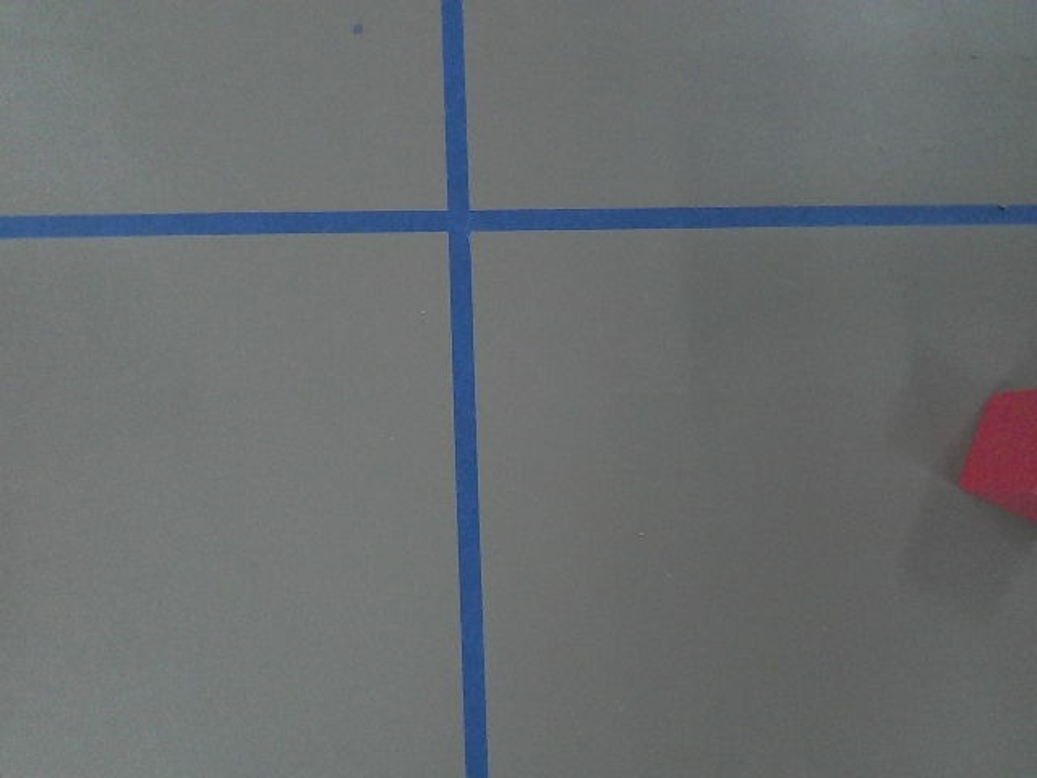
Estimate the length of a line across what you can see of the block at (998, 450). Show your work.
True size ≈ 5.3 cm
Opposite edges: (998, 394), (998, 504)
Size in the image = 504 − 394 = 110 px
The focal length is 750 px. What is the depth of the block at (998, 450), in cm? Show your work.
Depth = focal length × true size / size in the image = 750 × 5.3 / 110 = 36.1 cm
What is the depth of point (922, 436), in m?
0.365
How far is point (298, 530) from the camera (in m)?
0.340
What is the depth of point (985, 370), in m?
0.369
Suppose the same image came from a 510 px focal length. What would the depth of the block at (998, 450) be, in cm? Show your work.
Depth = focal length × true size / size in the image = 510 × 5.3 / 110 = 24.6 cm
